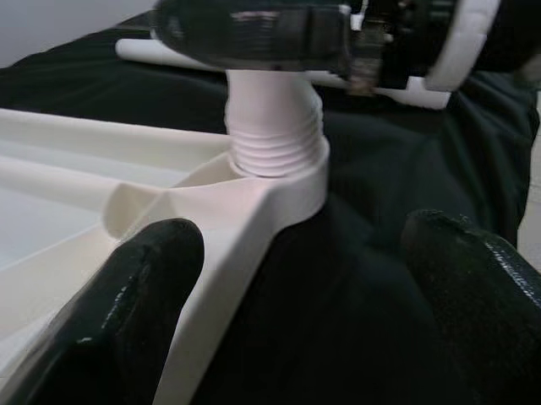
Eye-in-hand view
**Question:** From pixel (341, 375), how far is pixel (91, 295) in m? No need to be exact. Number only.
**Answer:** 0.13

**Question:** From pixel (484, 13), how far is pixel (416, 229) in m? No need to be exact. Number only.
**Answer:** 0.07

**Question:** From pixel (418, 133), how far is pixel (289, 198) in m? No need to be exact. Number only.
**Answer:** 0.14

